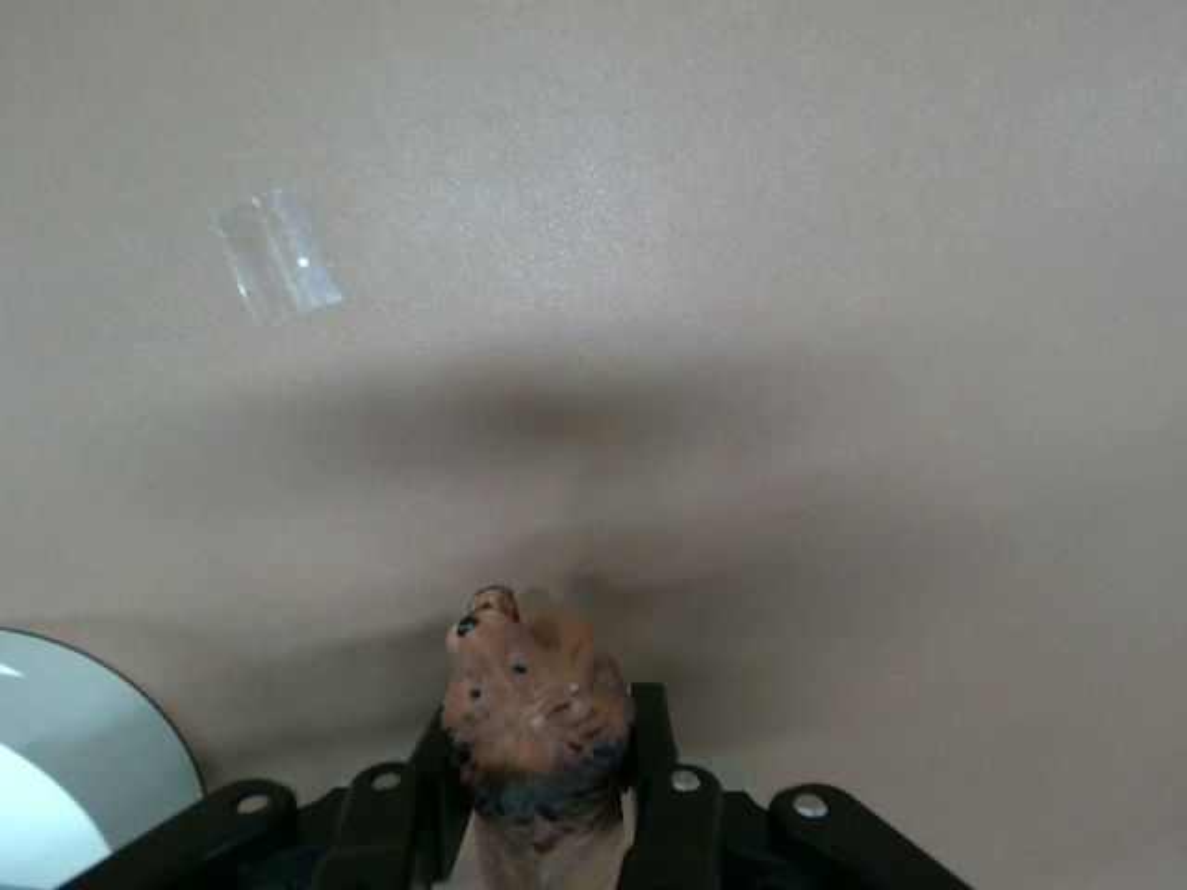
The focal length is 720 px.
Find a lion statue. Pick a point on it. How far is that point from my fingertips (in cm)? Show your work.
Where the fingertips would meet: pixel (554, 724), depth ≈ 16.4 cm
Lion statue: pixel (535, 725), depth ≈ 12.5 cm
Forward = object depth - fingertip depth = 12.5 - 16.4 = -3.9 cm
Right of the fingertips ≈ -0.1 cm
Down from the fingertips ≈ -1.4 cm
Distance = sqrt(forward^2 + right^2 + down^2) = sqrt((-3.9)^2 + (-0.1)^2 + (-1.4)^2) = 4.1 cm
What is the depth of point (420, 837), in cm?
10.8
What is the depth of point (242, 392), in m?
0.180
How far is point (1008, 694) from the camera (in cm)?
21.5
